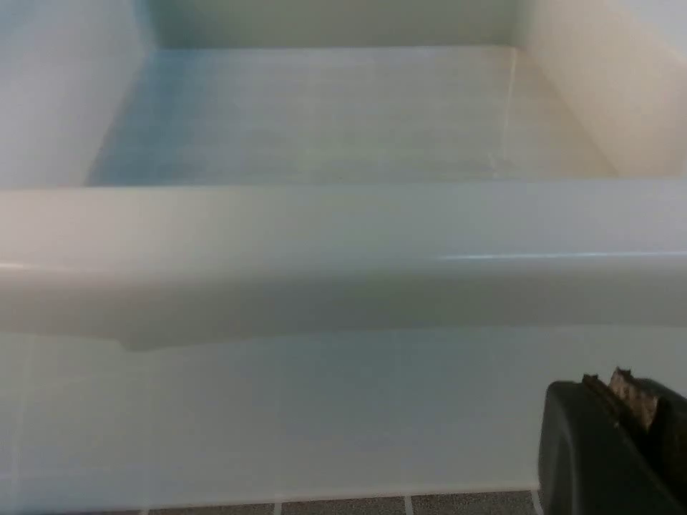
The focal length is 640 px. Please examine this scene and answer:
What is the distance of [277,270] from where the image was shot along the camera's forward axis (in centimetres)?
12.1

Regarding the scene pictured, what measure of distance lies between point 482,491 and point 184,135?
1.077 feet

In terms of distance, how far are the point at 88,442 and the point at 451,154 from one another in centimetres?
32.1

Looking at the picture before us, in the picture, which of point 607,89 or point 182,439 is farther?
point 607,89

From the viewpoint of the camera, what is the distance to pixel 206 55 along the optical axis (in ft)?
1.87

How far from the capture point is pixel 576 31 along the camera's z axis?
0.47 meters

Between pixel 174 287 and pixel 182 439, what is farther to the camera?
pixel 182 439

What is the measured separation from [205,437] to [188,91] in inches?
15.22

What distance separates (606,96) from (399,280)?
1.195 feet

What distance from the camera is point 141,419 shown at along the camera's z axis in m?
0.17

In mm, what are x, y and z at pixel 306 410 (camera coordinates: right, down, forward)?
(-10, 40, 167)

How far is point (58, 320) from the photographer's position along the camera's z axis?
13.1 cm

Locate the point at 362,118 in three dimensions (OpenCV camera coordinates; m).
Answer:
(0.014, -0.103, 0.479)

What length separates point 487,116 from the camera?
483 millimetres

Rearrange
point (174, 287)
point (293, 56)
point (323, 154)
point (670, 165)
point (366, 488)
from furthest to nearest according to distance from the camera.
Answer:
1. point (293, 56)
2. point (323, 154)
3. point (670, 165)
4. point (366, 488)
5. point (174, 287)

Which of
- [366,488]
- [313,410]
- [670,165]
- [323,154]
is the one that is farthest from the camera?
[323,154]

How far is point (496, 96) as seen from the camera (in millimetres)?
509

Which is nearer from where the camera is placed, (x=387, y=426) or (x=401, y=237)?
(x=401, y=237)

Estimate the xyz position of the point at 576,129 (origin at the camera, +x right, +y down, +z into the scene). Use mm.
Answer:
(168, -93, 465)

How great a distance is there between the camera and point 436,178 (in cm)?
41.4

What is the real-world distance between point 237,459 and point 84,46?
1.096 ft

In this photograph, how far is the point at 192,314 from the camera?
130mm

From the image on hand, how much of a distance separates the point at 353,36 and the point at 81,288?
19.92 inches
